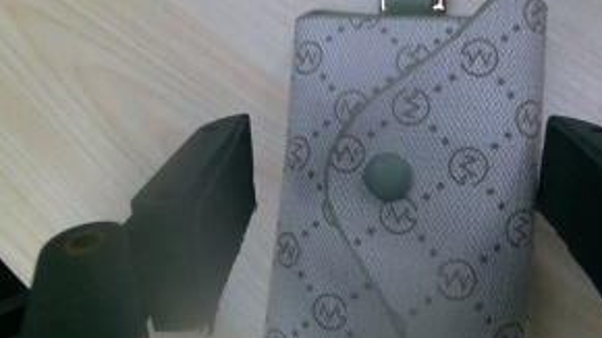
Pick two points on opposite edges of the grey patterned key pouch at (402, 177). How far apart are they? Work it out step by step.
Real size ≈ 5.9 cm
Edges: (285, 170), (533, 186)
Size in the image = sqrt((533 - 285)^2 + (186 - 170)^2) = 249 px
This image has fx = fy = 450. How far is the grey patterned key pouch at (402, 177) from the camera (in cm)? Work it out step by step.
Distance = focal length * real size / size in the image = 450 * 5.9 / 249 = 10.7 cm
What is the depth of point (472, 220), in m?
0.10
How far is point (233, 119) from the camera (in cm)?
9.4
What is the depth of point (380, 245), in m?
0.10
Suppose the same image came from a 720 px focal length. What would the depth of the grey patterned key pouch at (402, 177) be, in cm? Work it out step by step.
Distance = focal length * real size / size in the image = 720 * 5.9 / 249 = 17.1 cm
